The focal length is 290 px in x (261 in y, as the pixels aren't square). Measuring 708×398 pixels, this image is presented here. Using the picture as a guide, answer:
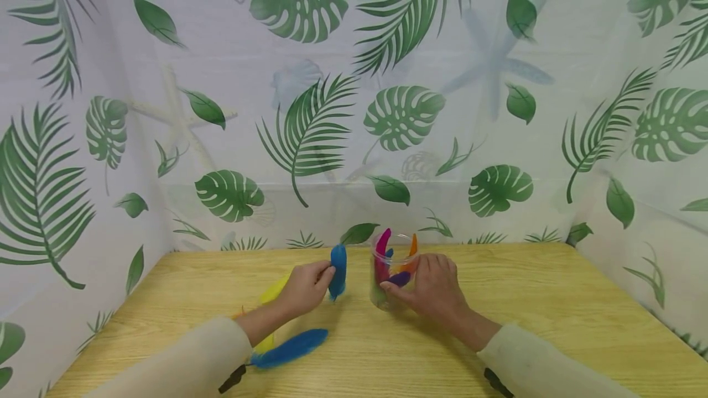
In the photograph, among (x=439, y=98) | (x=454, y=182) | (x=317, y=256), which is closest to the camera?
(x=439, y=98)

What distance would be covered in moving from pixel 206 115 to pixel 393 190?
40.1cm

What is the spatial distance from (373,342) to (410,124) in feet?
1.418

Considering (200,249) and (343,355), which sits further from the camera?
(200,249)

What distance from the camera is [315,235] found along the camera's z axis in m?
0.692

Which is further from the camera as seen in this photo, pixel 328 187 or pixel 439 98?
pixel 328 187

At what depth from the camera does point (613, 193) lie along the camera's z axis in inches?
22.25

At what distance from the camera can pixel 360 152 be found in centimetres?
56.8

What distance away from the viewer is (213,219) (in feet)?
2.180

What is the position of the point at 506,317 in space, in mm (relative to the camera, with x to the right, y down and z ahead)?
(293, 238, 516)

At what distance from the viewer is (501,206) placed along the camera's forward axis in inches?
25.68

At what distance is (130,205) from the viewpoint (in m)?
0.560

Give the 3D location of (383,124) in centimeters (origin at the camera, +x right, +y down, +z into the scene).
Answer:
(7.3, -15.4, 54.1)

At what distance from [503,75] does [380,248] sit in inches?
16.04

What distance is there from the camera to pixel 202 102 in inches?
20.59

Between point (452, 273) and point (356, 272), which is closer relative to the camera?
point (452, 273)

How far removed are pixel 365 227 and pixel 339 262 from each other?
189mm

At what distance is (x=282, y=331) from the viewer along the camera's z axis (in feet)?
1.651

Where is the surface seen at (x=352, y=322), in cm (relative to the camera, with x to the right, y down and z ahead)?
(1.5, 24.8, 51.7)

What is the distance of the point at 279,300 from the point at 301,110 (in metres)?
0.362

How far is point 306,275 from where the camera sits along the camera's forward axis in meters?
0.450

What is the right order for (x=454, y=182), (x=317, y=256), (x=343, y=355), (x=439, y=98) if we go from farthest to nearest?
(x=317, y=256) → (x=454, y=182) → (x=439, y=98) → (x=343, y=355)

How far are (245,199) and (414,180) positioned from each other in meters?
0.371
